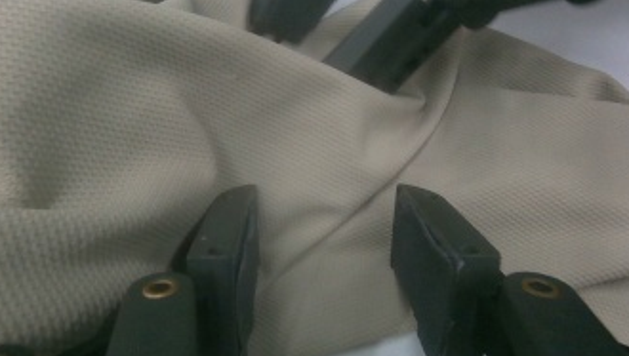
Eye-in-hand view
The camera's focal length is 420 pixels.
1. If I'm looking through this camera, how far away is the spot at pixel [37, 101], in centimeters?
approximately 6.7 cm
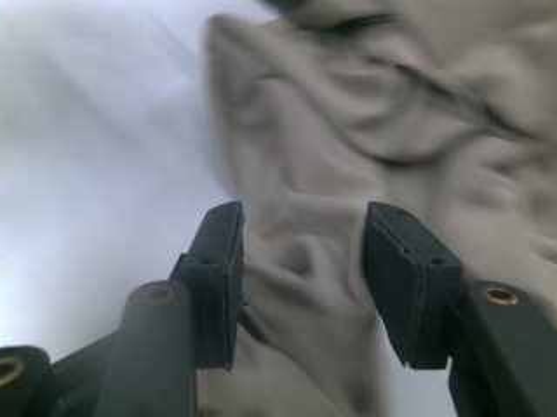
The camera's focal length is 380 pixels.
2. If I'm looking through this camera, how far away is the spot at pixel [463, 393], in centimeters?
approximately 6.7 cm
